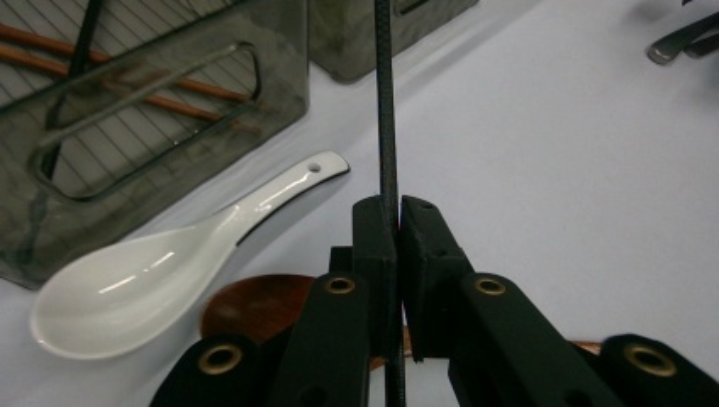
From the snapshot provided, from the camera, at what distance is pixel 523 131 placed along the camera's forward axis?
0.218 meters

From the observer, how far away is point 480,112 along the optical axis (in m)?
0.221

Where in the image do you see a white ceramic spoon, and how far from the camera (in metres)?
(161, 272), 0.148 metres

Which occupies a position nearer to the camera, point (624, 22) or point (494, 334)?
point (494, 334)

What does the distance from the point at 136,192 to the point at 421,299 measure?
0.409 ft

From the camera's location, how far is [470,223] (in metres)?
0.183

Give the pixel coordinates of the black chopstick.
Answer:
(387,128)

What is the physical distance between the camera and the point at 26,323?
14.0 centimetres

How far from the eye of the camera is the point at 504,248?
17.8 cm

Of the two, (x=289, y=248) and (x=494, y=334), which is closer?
(x=494, y=334)

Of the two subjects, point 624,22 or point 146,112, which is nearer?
point 146,112

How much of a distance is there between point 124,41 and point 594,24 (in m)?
0.330

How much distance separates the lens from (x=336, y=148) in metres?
0.196

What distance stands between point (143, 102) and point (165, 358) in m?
0.131

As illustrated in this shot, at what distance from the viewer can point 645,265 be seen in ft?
0.597

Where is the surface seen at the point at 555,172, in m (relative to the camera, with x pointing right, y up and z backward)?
(0.110, 0.018, -0.205)

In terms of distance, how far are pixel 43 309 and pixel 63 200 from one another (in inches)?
1.44

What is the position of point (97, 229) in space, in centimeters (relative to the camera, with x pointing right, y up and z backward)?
(-10.3, -1.0, -14.4)

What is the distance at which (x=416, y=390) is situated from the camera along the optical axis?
0.140 metres
